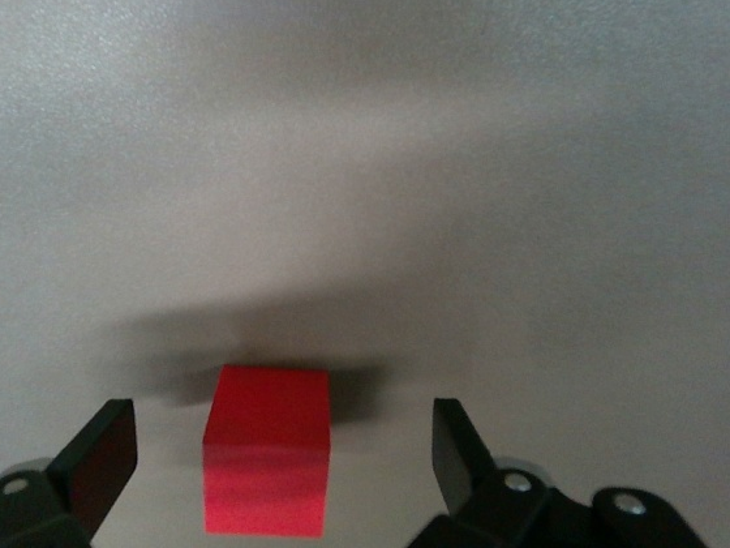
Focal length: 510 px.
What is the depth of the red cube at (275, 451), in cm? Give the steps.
Real span ≈ 3.4 cm
Opposite edges: (202, 449), (330, 454)
Span in the image = √((330 − 202)² + (454 − 449)²) = 128 px
Depth = focal length × real span / span in the image = 510 × 3.4 / 128 = 13.5 cm
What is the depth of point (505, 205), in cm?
13.7
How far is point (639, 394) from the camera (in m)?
0.158
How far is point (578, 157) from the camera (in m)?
0.132
